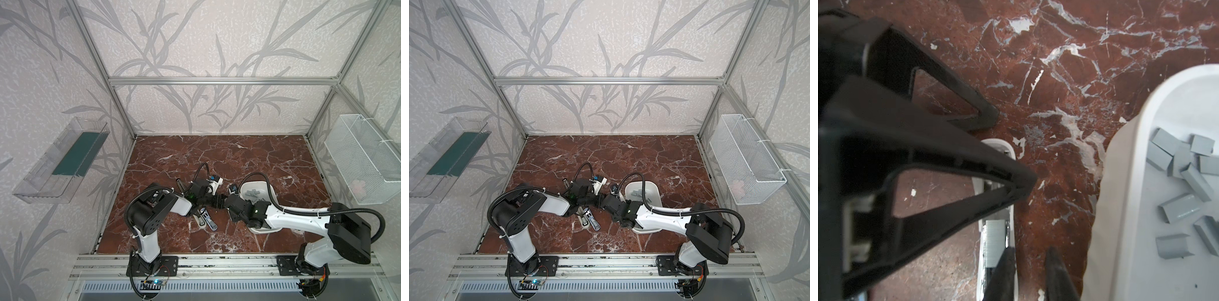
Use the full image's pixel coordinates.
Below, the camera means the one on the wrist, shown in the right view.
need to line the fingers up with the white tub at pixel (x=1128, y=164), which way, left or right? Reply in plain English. Pretty sure it's right.
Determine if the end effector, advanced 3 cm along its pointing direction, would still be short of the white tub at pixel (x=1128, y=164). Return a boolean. false
